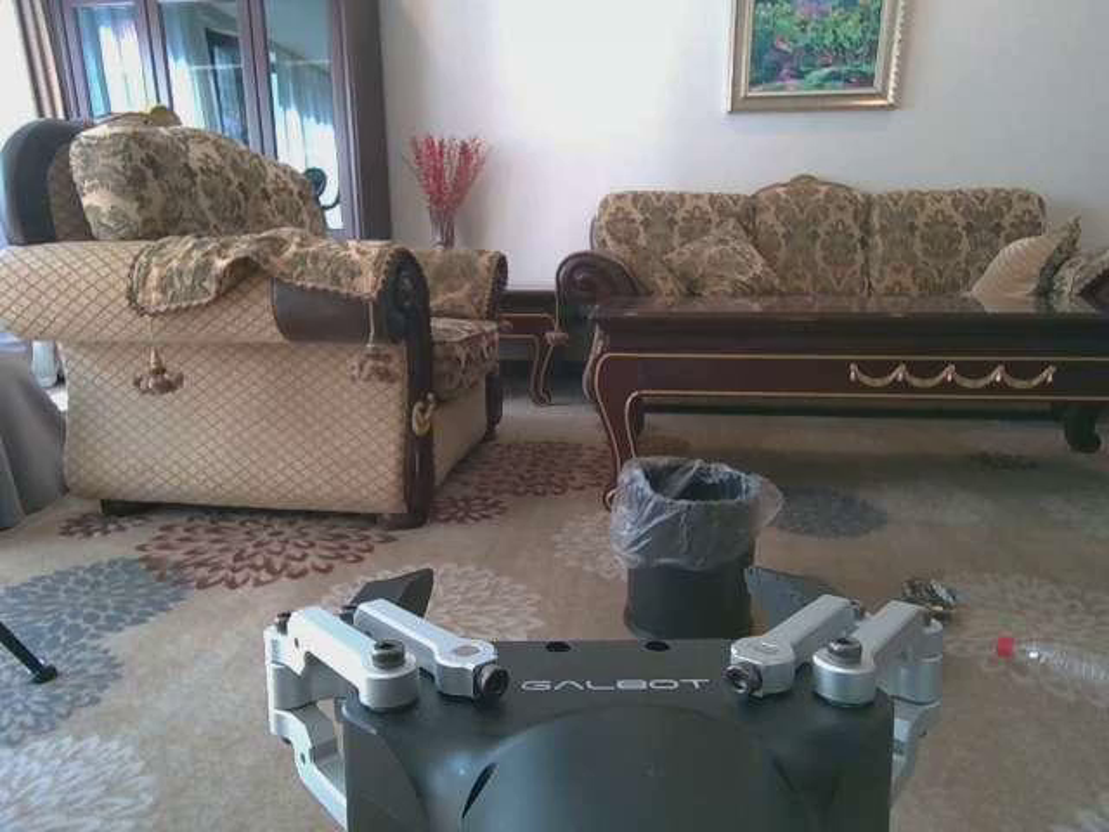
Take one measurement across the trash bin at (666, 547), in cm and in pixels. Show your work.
True span ≈ 23.3 cm
Endpoints: (610, 537), (750, 563)
Span in the image = √((750 - 610)² + (563 - 537)²) = 142 px
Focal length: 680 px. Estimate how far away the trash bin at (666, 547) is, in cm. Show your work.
Distance from the camera = focal length · true span / span in the image = 680 · 23.3 / 142 = 111.6 cm
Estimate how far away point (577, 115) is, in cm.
350.9
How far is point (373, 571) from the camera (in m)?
1.426
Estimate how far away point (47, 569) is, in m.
1.434
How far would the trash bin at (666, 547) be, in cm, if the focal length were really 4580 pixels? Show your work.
Distance from the camera = focal length · true span / span in the image = 4580 · 23.3 / 142 = 751.5 cm
